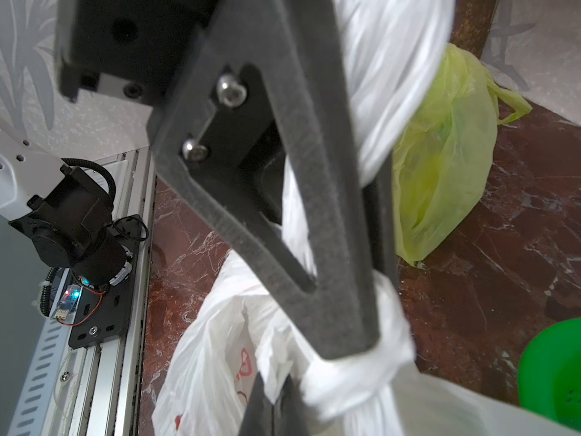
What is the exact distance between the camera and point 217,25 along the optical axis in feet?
0.214

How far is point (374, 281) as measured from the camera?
64 mm

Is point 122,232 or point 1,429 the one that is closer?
point 1,429

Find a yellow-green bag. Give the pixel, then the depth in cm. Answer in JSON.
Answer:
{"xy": [441, 152], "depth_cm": 31.1}

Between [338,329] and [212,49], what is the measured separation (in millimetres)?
69

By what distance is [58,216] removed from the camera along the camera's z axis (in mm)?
275

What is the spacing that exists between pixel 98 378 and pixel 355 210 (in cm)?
37.3

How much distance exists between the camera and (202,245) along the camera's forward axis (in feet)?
1.337

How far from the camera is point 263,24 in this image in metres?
0.058

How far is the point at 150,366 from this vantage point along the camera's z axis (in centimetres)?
30.2

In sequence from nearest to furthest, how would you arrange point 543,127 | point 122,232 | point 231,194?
point 231,194 → point 122,232 → point 543,127

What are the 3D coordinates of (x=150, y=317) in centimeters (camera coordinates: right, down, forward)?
(-17.9, 11.8, 34.1)

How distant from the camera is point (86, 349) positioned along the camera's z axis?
0.318 metres

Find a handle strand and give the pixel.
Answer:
(356, 372)

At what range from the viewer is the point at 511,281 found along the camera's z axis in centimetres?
32.8

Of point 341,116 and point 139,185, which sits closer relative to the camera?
point 341,116

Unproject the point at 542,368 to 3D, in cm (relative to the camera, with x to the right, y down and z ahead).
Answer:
(15.9, 8.9, 18.8)

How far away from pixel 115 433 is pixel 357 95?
358 mm

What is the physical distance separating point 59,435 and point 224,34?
38.6 cm
